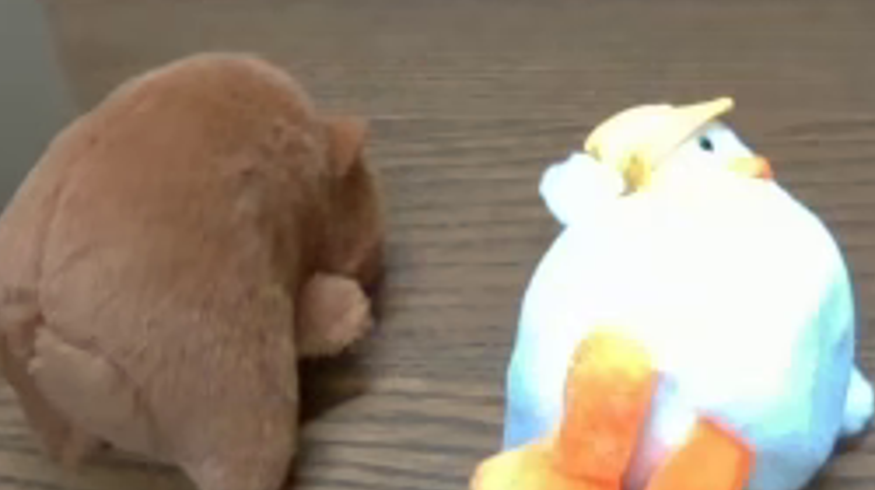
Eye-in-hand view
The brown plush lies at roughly 25.3cm from the camera.
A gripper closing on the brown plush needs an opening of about 8.8cm.
